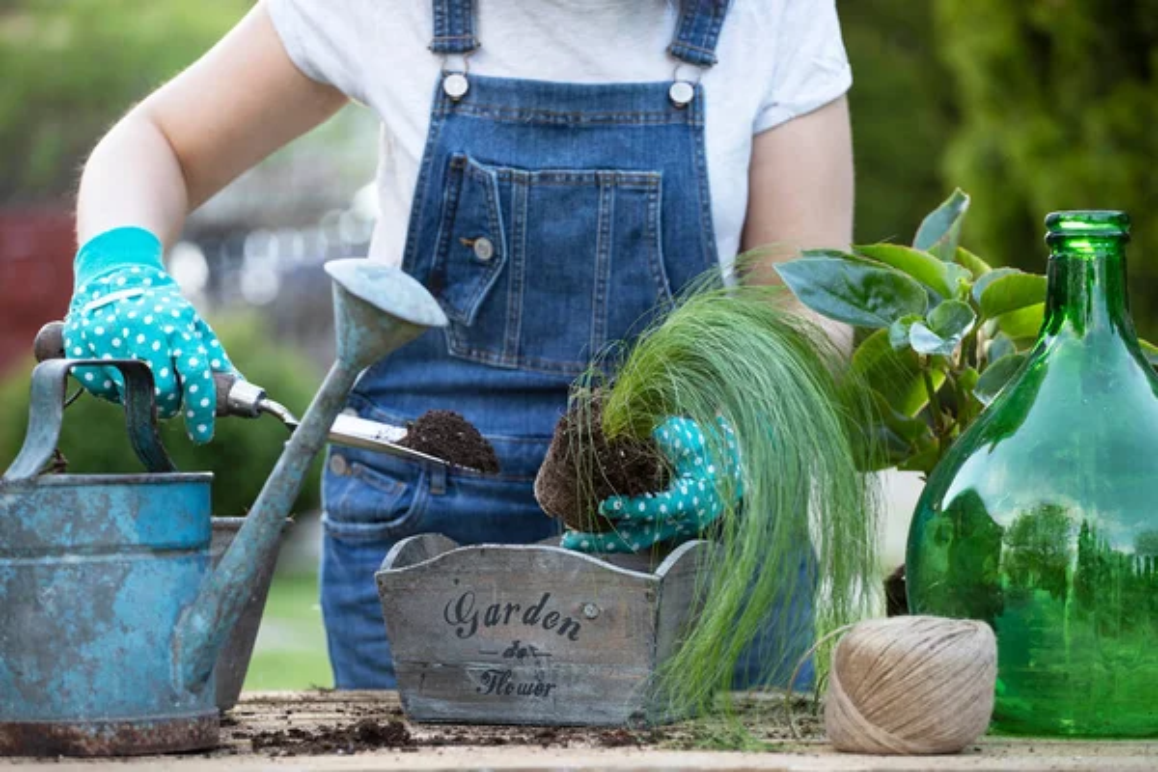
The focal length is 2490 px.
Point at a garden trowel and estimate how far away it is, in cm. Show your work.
Position in the image: (261, 404)
Opposite edges: (37, 338), (477, 469)
Size in the image = sqrt((477 - 37)^2 + (469 - 338)^2) = 459 px
Real size: about 30.2 cm
Distance = focal length * real size / size in the image = 2490 * 30.2 / 459 = 163.8 cm
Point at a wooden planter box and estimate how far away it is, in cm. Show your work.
Position in the image: (531, 632)
Opposite edges: (388, 628), (678, 635)
Size in the image = sqrt((678 - 388)^2 + (635 - 628)^2) = 290 px
Real size: about 18.6 cm
Distance = focal length * real size / size in the image = 2490 * 18.6 / 290 = 159.7 cm
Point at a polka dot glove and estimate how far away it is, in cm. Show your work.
Position in the image: (141, 329)
Opposite edges: (87, 244), (211, 439)
Size in the image = sqrt((211 - 87)^2 + (439 - 244)^2) = 231 px
Real size: about 15.3 cm
Distance = focal length * real size / size in the image = 2490 * 15.3 / 231 = 164.9 cm
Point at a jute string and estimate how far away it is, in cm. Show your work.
Position in the image: (911, 686)
Opposite edges: (825, 709), (996, 662)
Size in the image = sqrt((996 - 825)^2 + (709 - 662)^2) = 177 px
Real size: about 10.4 cm
Distance = focal length * real size / size in the image = 2490 * 10.4 / 177 = 146.3 cm
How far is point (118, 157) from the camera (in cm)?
195.5
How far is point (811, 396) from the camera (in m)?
1.62
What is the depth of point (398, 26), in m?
1.98
